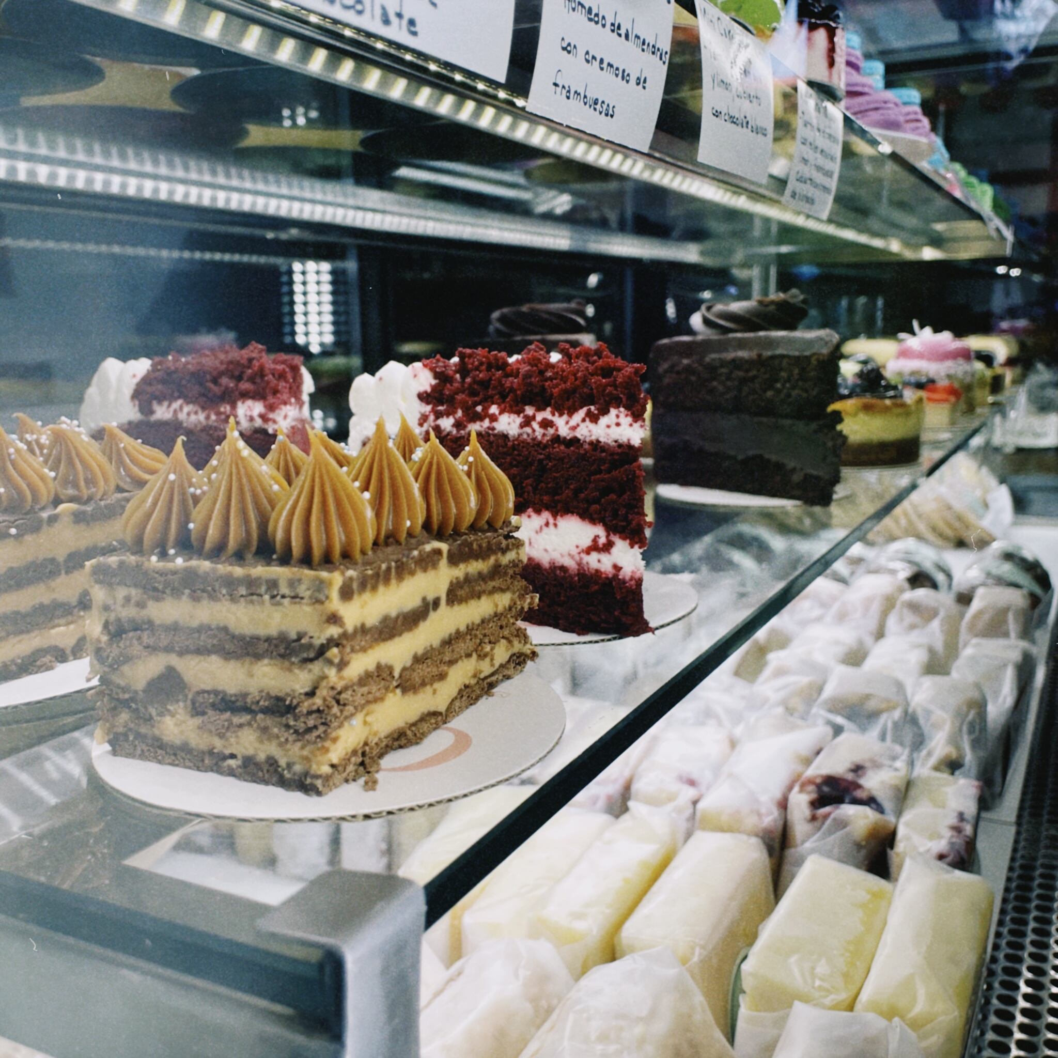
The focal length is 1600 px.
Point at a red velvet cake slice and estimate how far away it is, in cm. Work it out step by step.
Location: (547, 465)
Edge pixels: (460, 350), (649, 629)
Span in pixels = sqrt((649 - 460)^2 + (629 - 350)^2) = 337 px
Real span: about 13.3 cm
Distance = focal length * real span / span in pixels = 1600 * 13.3 / 337 = 63.1 cm
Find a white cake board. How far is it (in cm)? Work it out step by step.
Location: (400, 777)
Edge pixels: (114, 789), (559, 735)
Span in pixels = sqrt((559 - 114)^2 + (789 - 735)^2) = 448 px
Real span: about 12.4 cm
Distance = focal length * real span / span in pixels = 1600 * 12.4 / 448 = 44.3 cm
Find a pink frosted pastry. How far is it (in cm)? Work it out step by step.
Location: (933, 359)
Edge pixels: (895, 356), (973, 362)
Span in pixels = sqrt((973 - 895)^2 + (362 - 356)^2) = 78 px
Real span: about 6.3 cm
Distance = focal length * real span / span in pixels = 1600 * 6.3 / 78 = 129.2 cm
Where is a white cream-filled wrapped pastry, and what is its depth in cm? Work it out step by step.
Location: (706, 911)
Edge pixels: (687, 970), (735, 835)
Span in pixels = sqrt((735 - 687)^2 + (970 - 835)^2) = 143 px
Real span: about 6.0 cm
Distance = focal length * real span / span in pixels = 1600 * 6.0 / 143 = 67.1 cm
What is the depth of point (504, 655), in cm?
52.5
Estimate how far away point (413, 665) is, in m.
0.475
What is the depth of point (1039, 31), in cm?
155.6
